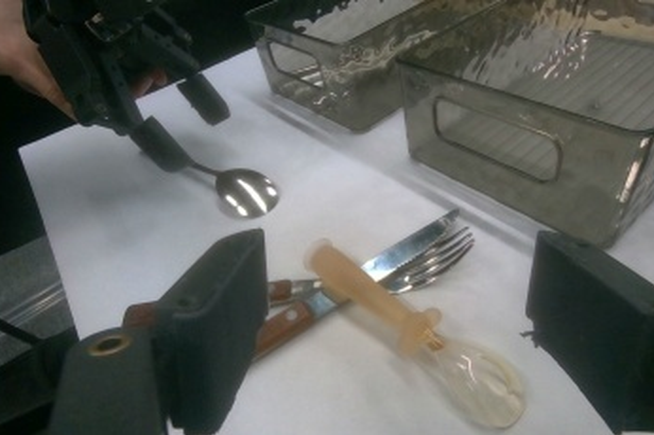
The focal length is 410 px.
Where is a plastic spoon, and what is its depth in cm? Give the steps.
Position in the image: (482, 382)
Edge pixels: (400, 349), (435, 310)
Apparent size = √((435 - 400)² + (349 - 310)²) = 52 px
Actual size ≈ 2.5 cm
Distance = focal length · actual size / apparent size = 410 · 2.5 / 52 = 19.7 cm
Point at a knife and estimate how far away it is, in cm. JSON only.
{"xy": [295, 318], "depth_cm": 21.2}
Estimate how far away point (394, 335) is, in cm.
20.8
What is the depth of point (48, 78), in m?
0.265
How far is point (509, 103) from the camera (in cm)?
20.6
